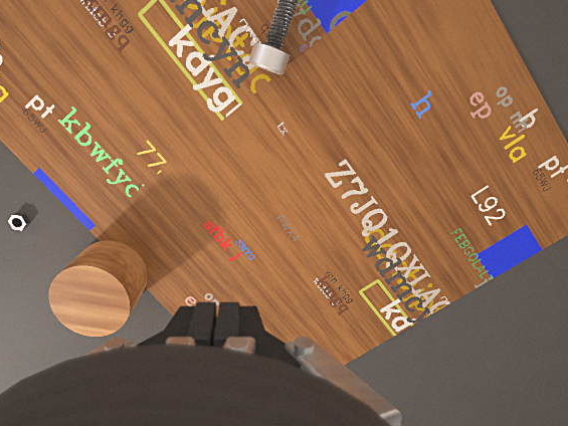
<question>Tell me how to nudge the arm so it's aiming right at the spot at pixel [546, 121].</question>
<answer>6.7 inches to the right, 2.4 inches up</answer>
<question>Align with the cylinder at [99, 288]: left or right?</question>
<answer>left</answer>
<question>The cylinder at [99, 288] — how far ahead of the fingertips along the approach axis?</question>
<answer>3.5 inches</answer>
<question>how far in front of the tool tip is the nut at [15, 222], along the approach</question>
<answer>4.8 inches</answer>
<question>How far left or right should I steer the arm to line up with the bolt at [275, 37]?</question>
<answer>0.8 inches to the right</answer>
<question>What's the remaining forward stroke to the bolt at [275, 37]?</question>
<answer>3.9 inches</answer>
